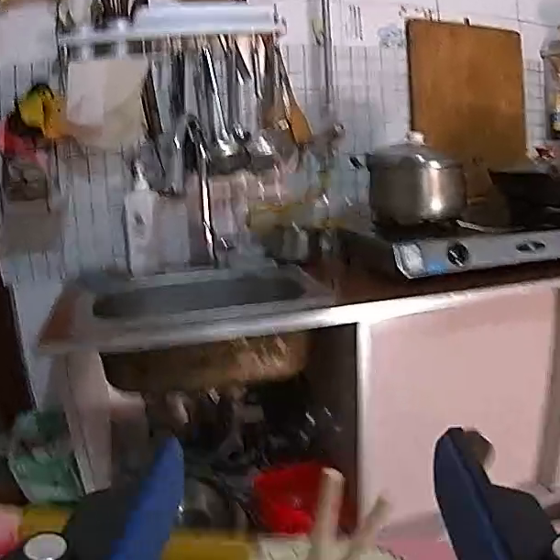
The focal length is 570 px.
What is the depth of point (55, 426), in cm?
140.3
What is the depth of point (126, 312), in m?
1.10
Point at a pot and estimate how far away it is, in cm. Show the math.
Position in the image: (416, 183)
Edge pixels: (368, 183), (463, 173)
Size in the image = sqrt((463 - 368)^2 + (183 - 173)^2) = 96 px
True size ≈ 22.7 cm
Distance = focal length * true size / size in the image = 570 * 22.7 / 96 = 134.8 cm
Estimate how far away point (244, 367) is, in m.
1.11
